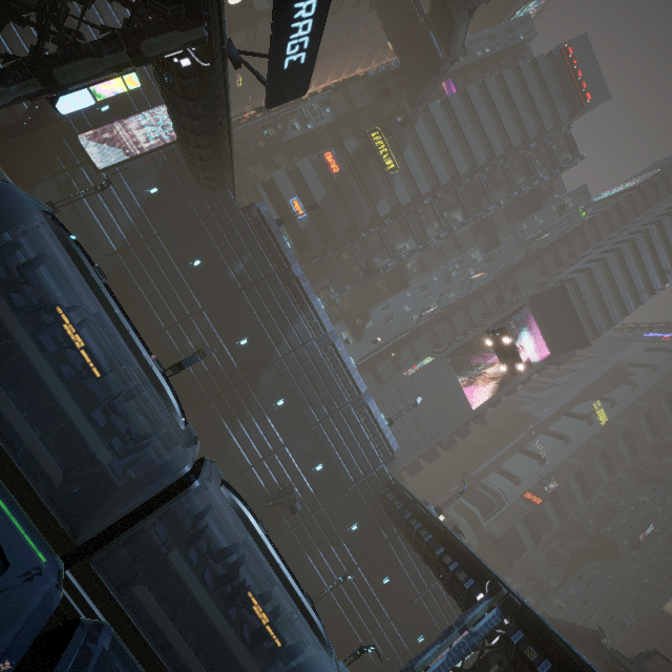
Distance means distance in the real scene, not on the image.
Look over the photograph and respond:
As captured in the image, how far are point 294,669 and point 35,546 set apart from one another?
923 centimetres

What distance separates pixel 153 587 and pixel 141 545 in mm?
1202

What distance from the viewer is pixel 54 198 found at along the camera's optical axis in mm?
22203

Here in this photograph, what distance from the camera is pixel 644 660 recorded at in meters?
29.2

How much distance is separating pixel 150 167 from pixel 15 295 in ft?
66.2

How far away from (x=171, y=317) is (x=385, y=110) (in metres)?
36.7

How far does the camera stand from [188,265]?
24.4m

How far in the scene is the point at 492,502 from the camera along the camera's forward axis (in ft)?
181

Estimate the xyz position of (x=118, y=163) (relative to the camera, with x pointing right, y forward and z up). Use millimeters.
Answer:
(-14651, 22594, 11615)

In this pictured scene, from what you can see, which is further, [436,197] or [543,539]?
[543,539]

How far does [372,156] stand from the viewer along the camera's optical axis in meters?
38.2

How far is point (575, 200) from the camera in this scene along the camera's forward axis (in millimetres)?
49438

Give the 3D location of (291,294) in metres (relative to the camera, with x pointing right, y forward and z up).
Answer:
(-3.52, 26.53, 3.27)

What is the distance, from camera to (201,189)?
24422mm

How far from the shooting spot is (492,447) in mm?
65250

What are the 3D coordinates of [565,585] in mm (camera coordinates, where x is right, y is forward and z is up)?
(38707, 56688, -42073)

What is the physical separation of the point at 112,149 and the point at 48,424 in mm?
21706

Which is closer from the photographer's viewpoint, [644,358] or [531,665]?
[531,665]

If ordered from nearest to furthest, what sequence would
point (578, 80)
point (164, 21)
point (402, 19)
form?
point (164, 21) < point (402, 19) < point (578, 80)

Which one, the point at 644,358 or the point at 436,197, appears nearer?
the point at 436,197

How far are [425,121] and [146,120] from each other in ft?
103

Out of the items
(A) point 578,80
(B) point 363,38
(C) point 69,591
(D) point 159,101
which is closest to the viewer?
(C) point 69,591

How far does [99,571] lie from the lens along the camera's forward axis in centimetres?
761
